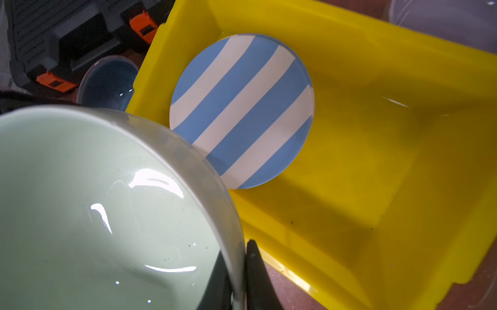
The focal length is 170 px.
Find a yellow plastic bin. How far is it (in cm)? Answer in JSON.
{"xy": [373, 222], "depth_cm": 23.0}
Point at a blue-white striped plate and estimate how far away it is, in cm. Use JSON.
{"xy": [242, 106], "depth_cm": 24.7}
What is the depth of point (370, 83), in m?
0.225
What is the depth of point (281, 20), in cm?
21.0
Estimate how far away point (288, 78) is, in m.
0.230
